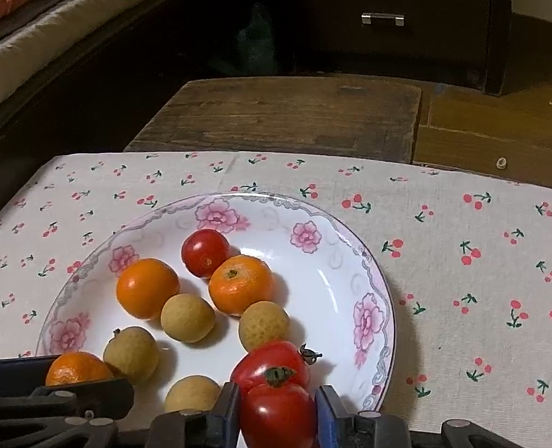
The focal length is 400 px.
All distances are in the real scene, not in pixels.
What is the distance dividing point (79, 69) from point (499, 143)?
0.739m

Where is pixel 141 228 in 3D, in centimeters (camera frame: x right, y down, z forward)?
(-8.4, 0.1, 24.6)

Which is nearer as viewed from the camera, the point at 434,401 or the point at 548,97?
the point at 434,401

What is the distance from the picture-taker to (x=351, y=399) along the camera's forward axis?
156 mm

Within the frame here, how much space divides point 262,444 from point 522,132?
2.823 feet

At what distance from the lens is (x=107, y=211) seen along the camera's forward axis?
0.318m

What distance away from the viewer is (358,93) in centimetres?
39.9

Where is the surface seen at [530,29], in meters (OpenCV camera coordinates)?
(0.751, -0.630, 0.962)

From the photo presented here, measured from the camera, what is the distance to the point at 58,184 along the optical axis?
36.7 cm

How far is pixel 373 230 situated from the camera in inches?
9.94

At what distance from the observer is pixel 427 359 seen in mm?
187

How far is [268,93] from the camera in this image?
42.4cm

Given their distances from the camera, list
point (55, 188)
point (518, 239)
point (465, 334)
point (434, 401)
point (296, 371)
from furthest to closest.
point (55, 188) > point (518, 239) > point (465, 334) > point (434, 401) > point (296, 371)

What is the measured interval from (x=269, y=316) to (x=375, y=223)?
104mm

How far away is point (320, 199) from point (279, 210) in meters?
0.047

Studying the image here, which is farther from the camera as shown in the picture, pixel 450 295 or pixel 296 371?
pixel 450 295

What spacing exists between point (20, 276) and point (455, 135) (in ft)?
2.520

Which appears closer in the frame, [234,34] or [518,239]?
[518,239]

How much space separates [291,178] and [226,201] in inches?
2.51

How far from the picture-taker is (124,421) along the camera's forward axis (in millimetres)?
182

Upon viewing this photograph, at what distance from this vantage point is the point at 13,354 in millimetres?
230

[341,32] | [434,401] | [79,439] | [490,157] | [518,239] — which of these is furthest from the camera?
[341,32]

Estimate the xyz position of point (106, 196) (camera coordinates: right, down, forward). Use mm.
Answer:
(-145, -28, 333)
